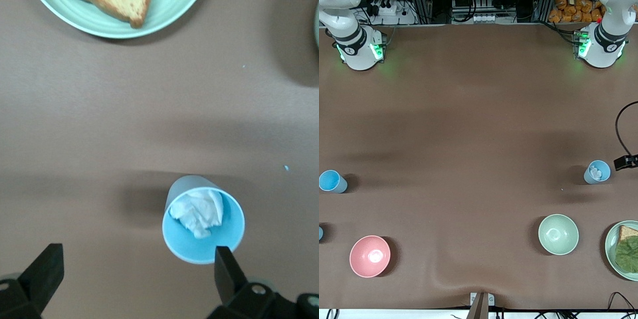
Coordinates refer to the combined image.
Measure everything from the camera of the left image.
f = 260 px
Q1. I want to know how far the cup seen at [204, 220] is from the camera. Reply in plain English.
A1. 28.4 centimeters from the camera.

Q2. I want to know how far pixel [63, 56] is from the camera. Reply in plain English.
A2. 28.3 centimeters from the camera.

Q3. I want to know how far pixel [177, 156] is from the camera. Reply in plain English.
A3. 31.1 centimeters from the camera.

